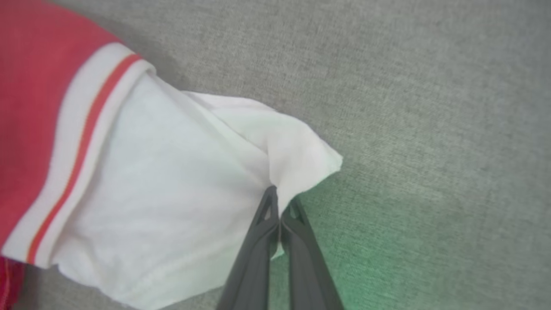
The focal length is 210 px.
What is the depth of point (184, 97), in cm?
9.5
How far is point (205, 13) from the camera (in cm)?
10.8
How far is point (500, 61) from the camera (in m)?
0.103
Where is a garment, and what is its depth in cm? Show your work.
Position in the image: (142, 162)
Endpoints: (78, 282), (171, 86)
Apparent size = √((171 - 78)² + (282 - 86)²) = 217 px
Real size ≈ 9.8 cm
Distance from the camera = focal length · real size / apparent size = 210 · 9.8 / 217 = 9.5 cm
